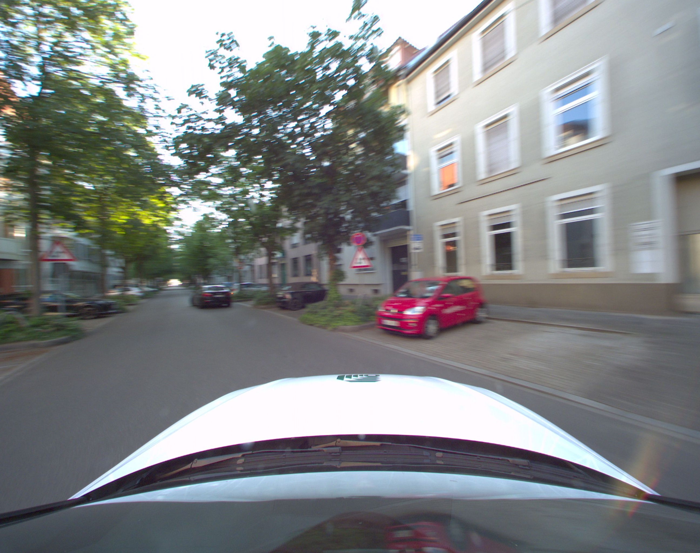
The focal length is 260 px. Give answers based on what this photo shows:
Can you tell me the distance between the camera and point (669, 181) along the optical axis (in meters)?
7.22

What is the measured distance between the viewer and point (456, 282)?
24.0 ft

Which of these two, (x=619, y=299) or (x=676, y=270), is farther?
(x=676, y=270)

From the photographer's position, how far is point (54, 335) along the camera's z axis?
25.6ft

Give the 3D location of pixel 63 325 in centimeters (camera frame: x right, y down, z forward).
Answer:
(-924, 159, 830)

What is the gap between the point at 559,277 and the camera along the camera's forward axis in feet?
29.1

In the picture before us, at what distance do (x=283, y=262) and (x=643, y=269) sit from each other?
28905 mm

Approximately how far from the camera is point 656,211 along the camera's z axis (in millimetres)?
7037

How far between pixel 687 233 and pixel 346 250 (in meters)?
15.7

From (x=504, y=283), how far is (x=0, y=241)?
27331 millimetres

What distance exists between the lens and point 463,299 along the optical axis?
728 cm

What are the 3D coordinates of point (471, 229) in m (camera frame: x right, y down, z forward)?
(5.08, -1.98, 11.43)

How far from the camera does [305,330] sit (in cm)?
805

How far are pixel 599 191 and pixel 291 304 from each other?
12.5 metres

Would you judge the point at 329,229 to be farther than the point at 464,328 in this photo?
Yes

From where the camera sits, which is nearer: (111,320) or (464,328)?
(464,328)

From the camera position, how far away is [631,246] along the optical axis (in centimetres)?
746

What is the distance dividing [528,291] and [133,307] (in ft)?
86.2

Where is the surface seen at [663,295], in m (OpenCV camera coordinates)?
(8.20, 0.53, 6.95)

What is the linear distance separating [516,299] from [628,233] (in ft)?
12.0

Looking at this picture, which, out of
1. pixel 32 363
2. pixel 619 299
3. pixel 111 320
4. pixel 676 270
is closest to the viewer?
pixel 32 363

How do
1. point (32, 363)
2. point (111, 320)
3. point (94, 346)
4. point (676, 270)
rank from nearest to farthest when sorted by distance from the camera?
point (32, 363)
point (94, 346)
point (676, 270)
point (111, 320)

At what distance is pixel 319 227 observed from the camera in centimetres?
851
